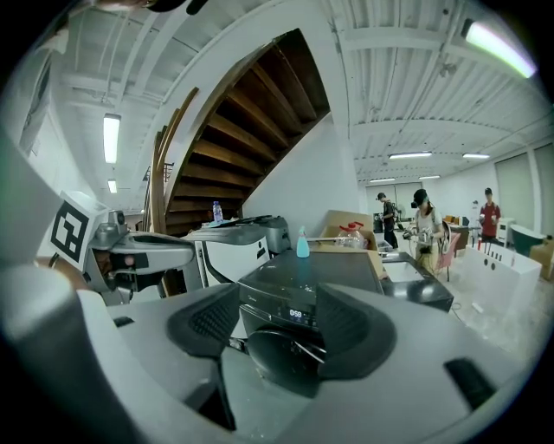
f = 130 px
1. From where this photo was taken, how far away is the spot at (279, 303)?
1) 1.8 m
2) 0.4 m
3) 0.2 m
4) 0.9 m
2
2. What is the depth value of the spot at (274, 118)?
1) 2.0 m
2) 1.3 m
2
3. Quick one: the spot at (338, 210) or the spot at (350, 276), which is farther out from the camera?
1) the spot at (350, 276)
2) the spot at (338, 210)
2
